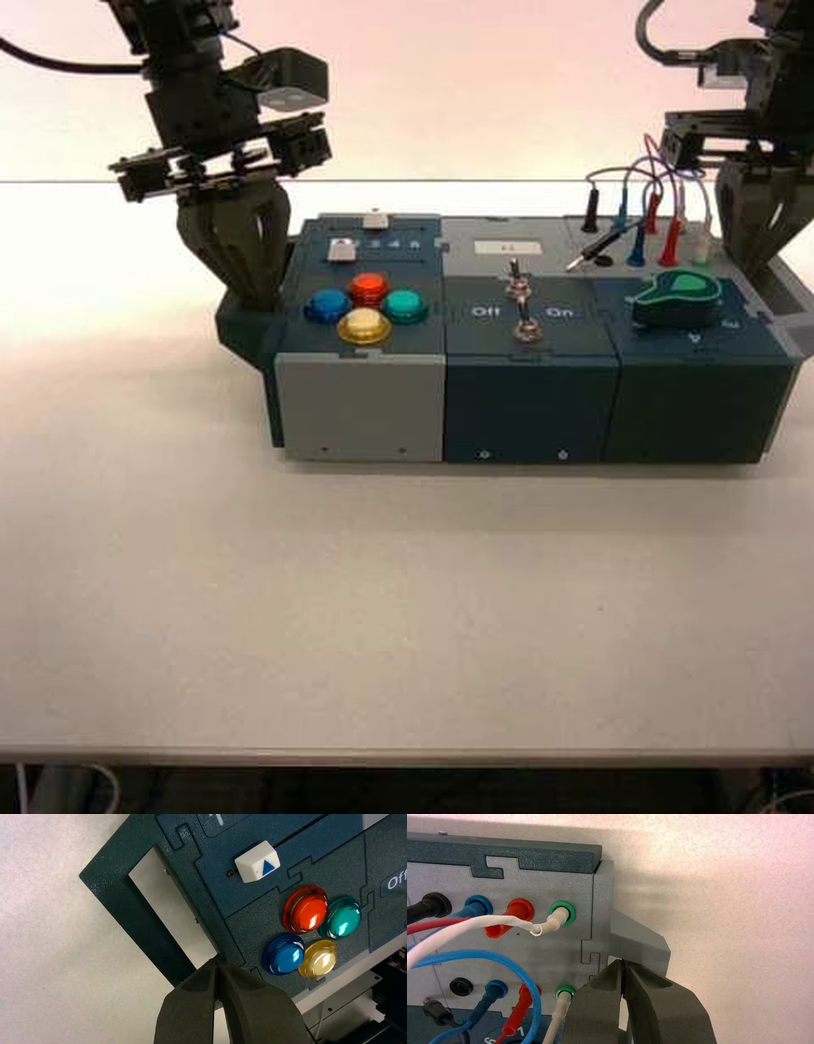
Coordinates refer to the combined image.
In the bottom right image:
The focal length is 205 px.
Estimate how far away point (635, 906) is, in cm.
19.5
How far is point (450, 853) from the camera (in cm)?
10.7
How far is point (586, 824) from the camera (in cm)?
16.7
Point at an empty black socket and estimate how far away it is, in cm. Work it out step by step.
Location: (461, 985)
Edge pixels: (449, 986), (473, 986)
Apparent size = 473 − 449 = 24 px
Actual size ≈ 1.7 cm
Depth = focal length × actual size / apparent size = 205 × 1.7 / 24 = 14.5 cm
